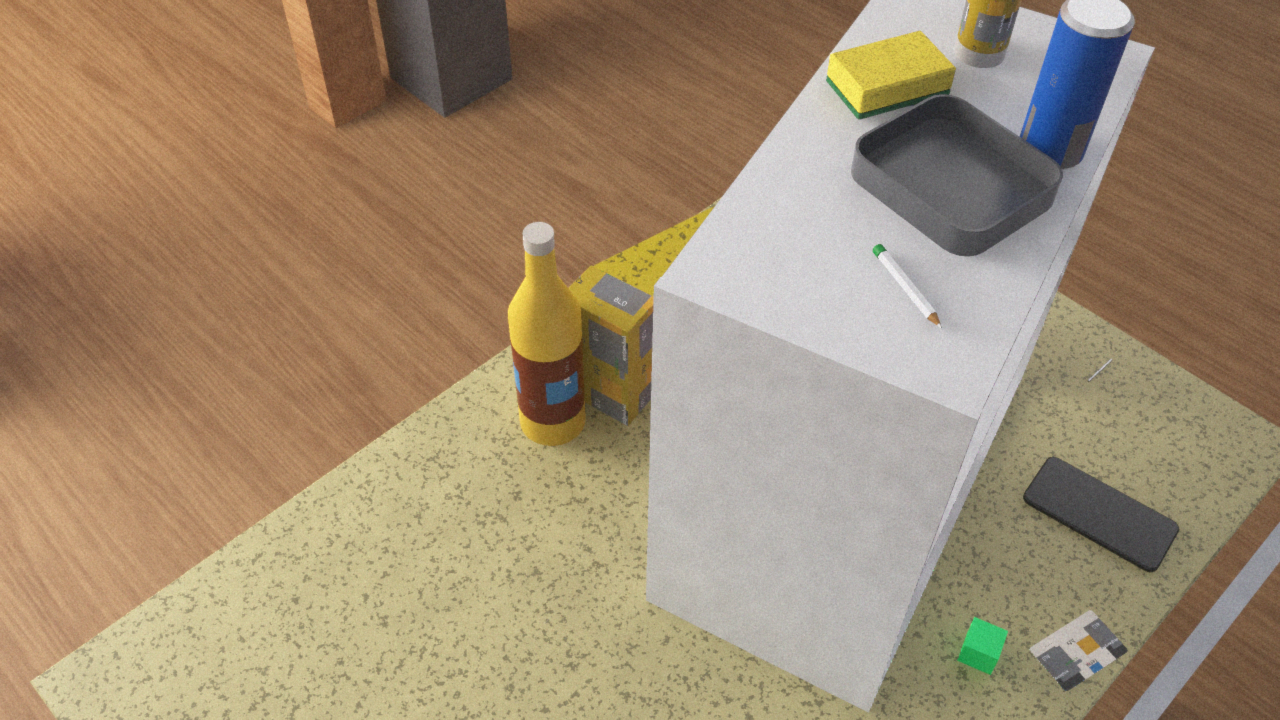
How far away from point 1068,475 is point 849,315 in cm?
60.1

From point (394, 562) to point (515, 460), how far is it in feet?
0.58

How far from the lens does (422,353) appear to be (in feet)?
7.63

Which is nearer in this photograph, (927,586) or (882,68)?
(882,68)

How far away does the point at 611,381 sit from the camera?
1358 mm

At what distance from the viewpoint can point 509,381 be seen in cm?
144.3

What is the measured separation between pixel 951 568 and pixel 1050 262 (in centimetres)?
47.7

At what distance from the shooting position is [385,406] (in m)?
2.25

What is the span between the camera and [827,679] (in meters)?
1.18

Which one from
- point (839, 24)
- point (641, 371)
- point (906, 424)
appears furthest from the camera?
point (839, 24)

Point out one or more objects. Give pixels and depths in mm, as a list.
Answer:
- tray (955, 174): 969 mm
- can (1076, 77): 905 mm

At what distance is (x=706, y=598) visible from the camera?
46.84 inches

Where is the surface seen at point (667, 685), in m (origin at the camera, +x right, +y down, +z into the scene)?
(0.027, 0.321, 1.201)

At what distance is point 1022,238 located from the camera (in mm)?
928

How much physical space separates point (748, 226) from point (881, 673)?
454 millimetres

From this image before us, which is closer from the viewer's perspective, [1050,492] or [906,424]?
[906,424]

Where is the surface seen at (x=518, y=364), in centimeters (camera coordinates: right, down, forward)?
(-12.9, 0.5, 129.3)

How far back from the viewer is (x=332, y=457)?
7.124 feet
